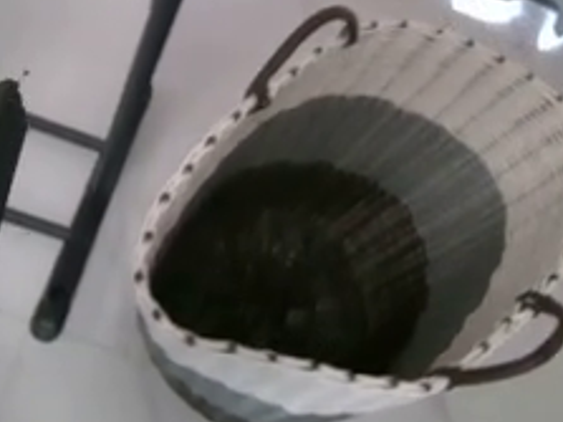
**Question:** Would the surface at (478, 213) be farther from the viewpoint than the surface at (359, 403)?
**Answer:** Yes

**Question:** Is the surface at (536, 130) or the surface at (299, 253) the nearer one?
**Answer:** The surface at (536, 130)

**Question:** Please give distance of the surface at (359, 403) from the surface at (304, 329).
**Answer:** 41.1 centimeters

**Question:** How far is the surface at (94, 102) from where the picture was taken?
**Answer:** 119.0 centimeters

